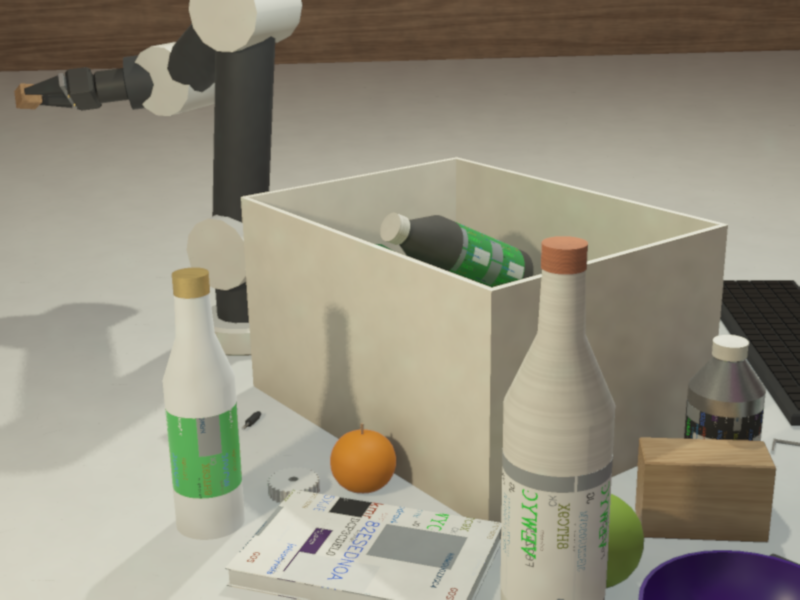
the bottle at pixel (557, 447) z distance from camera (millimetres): 732
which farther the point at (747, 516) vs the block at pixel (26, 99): block at pixel (26, 99)
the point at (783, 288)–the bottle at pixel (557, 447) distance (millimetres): 884
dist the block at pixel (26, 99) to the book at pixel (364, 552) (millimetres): 817
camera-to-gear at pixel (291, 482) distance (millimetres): 1018
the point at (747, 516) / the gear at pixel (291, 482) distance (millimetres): 400
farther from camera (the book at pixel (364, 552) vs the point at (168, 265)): point at (168, 265)
